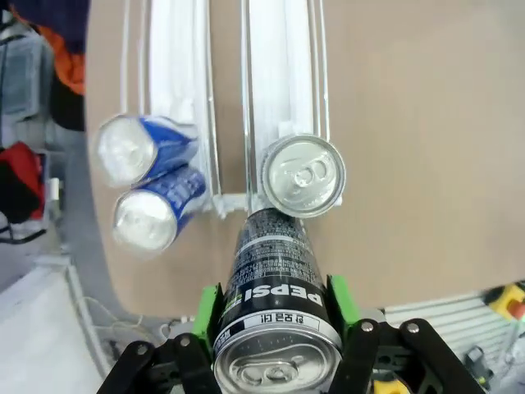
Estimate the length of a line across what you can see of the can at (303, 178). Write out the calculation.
Real span ≈ 6.3 cm
Edges: (303, 135), (303, 217)
Span in pixels = 217 − 135 = 82 px
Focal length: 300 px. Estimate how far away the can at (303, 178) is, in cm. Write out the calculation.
Depth = focal length × real span / span in pixels = 300 × 6.3 / 82 = 23.0 cm
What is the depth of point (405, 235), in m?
0.356
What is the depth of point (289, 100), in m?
0.311
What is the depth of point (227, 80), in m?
0.309
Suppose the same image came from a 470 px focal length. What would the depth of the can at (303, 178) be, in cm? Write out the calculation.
Depth = focal length × real span / span in pixels = 470 × 6.3 / 82 = 36.1 cm
